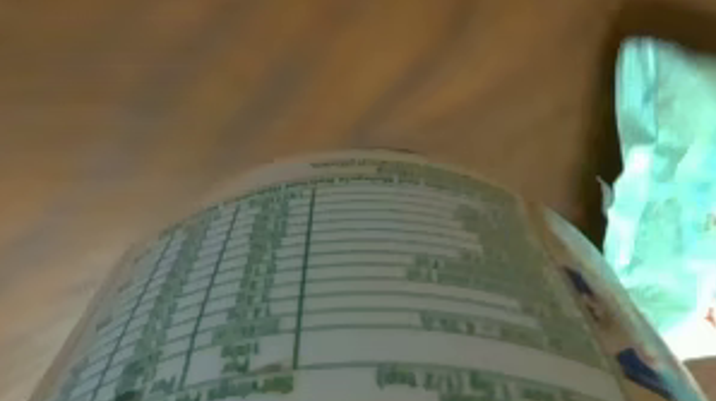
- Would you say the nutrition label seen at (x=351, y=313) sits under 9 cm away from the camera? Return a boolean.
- true
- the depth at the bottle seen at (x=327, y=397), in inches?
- 2.3 in
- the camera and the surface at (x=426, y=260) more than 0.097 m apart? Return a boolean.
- false
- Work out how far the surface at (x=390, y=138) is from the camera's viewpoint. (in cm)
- 19.8 cm
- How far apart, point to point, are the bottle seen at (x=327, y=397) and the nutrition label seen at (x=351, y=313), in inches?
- 0.4 in
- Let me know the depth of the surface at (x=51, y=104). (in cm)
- 18.6 cm
